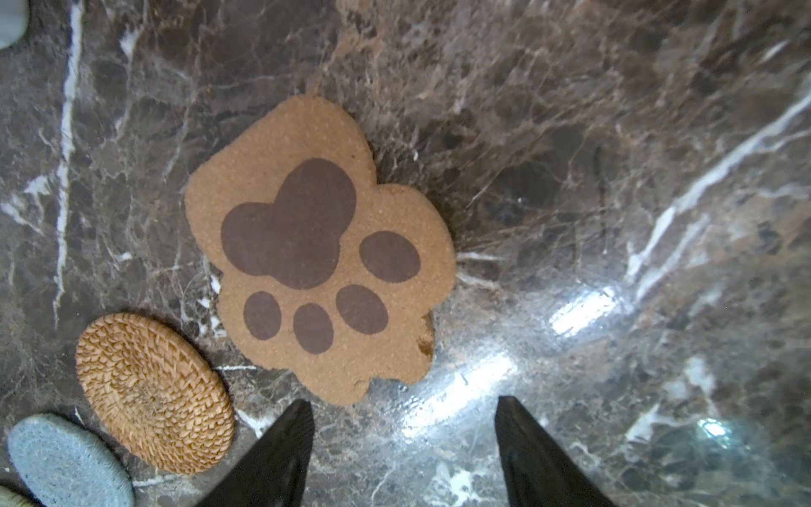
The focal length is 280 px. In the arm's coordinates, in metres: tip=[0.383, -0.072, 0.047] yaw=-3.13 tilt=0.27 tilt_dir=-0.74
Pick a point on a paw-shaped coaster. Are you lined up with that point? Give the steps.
Paw-shaped coaster: at (330, 249)
Where the gripper would land: (420, 356)
Offset right in the picture ≈ -0.039 m
Offset up in the picture ≈ 0.042 m
Picture right, in the arm's axes = (cos(yaw), sin(yaw)) = (cos(-3.13), sin(-3.13)) = (-1.000, -0.012)
Picture up, in the arm's axes = (-sin(yaw), cos(yaw)) = (0.012, -1.000)
Move = offset right × picture right + offset up × picture up = -0.039 × (-1.000, -0.012) + 0.042 × (0.012, -1.000) = (0.040, -0.042) m
New position = tip + move = (0.383, -0.072) + (0.040, -0.042) = (0.423, -0.114) m
Distance to move = √(0.040² + (-0.042)²) = 0.058 m
Lined up (within 0.02 m)? 0.058 ≥ 0.02, so no
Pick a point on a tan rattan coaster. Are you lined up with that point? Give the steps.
Tan rattan coaster: at (156, 395)
Where the gripper would land: (420, 356)
Offset right in the picture ≈ -0.159 m
Offset up in the picture ≈ -0.049 m
Picture right, in the arm's axes = (cos(yaw), sin(yaw)) = (cos(-3.13), sin(-3.13)) = (-1.000, -0.012)
Picture up, in the arm's axes = (-sin(yaw), cos(yaw)) = (0.012, -1.000)
Move = offset right × picture right + offset up × picture up = -0.159 × (-1.000, -0.012) + (-0.049) × (0.012, -1.000) = (0.158, 0.051) m
New position = tip + move = (0.383, -0.072) + (0.158, 0.051) = (0.541, -0.021) m
Distance to move = √(0.158² + 0.051²) = 0.166 m
Lined up (within 0.02 m)? 0.166 ≥ 0.02, so no
